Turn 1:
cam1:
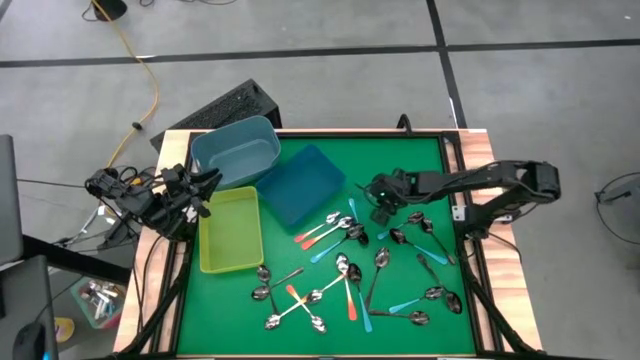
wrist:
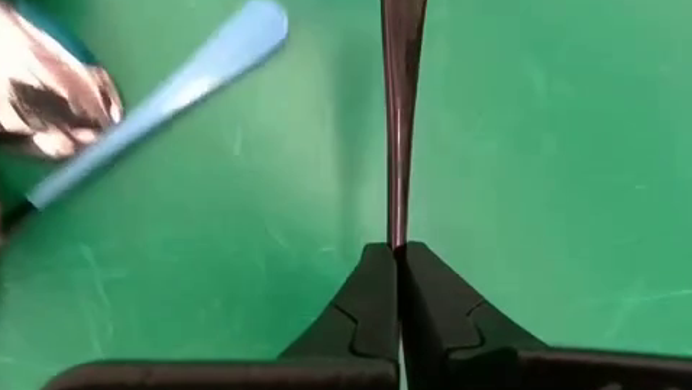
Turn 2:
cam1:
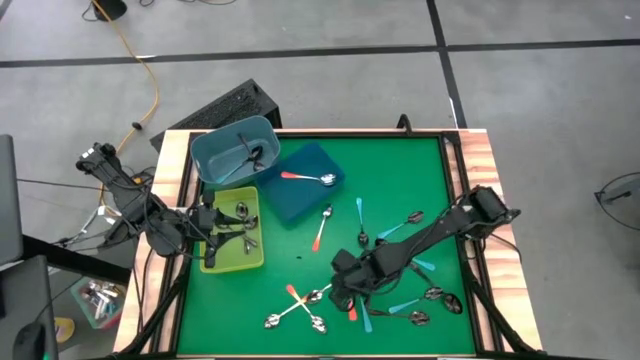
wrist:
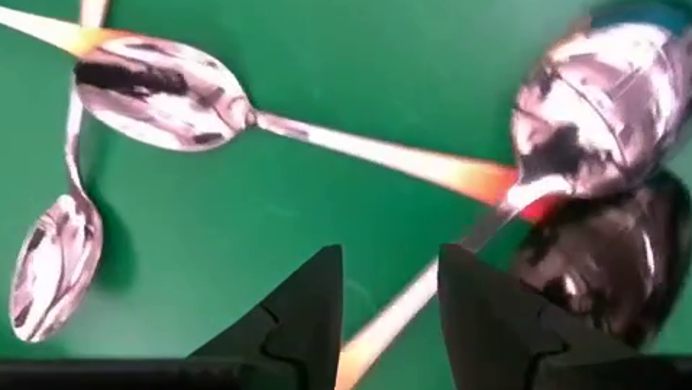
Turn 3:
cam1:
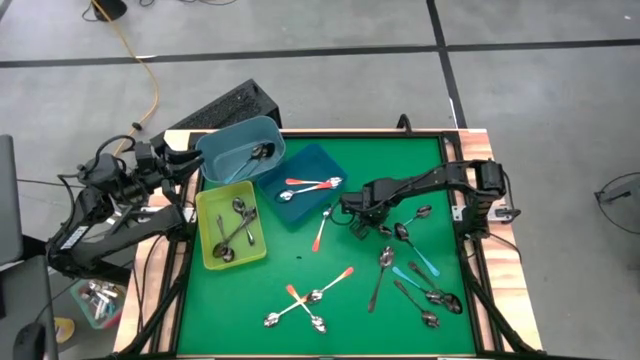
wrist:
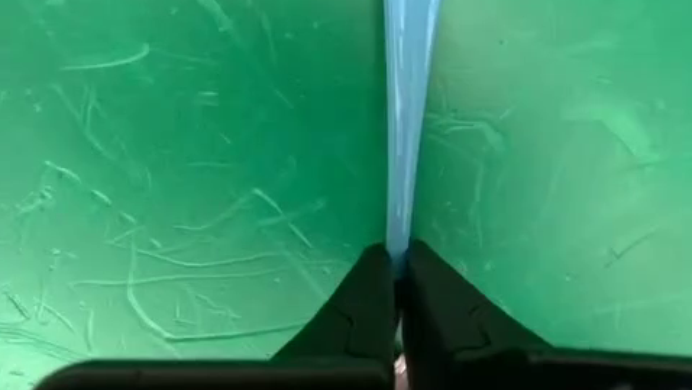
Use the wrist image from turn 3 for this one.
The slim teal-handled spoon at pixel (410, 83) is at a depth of 9.3 cm.
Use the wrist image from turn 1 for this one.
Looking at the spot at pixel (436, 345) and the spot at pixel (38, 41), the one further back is the spot at pixel (38, 41).
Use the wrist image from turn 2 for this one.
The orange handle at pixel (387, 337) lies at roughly 15.6 cm from the camera.
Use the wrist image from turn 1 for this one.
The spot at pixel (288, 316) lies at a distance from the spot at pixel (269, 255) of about 2.1 cm.
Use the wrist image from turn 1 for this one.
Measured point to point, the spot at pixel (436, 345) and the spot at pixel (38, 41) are 15.1 cm apart.
